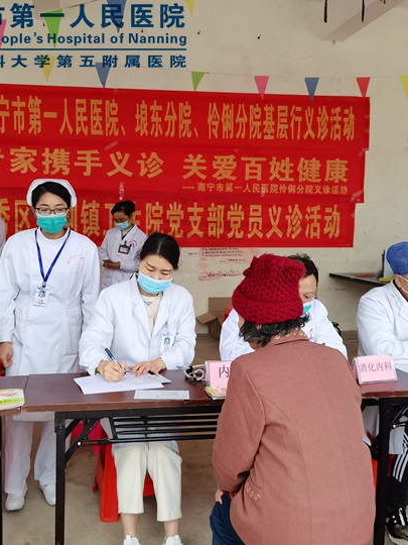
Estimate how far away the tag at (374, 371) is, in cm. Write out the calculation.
Edge pixels: (353, 369), (395, 369)
True span: about 17.2 cm
Span in the image = 395 - 353 = 42 px
Focal length: about 570 px
Distance = focal length * true span / span in the image = 570 * 17.2 / 42 = 233.4 cm
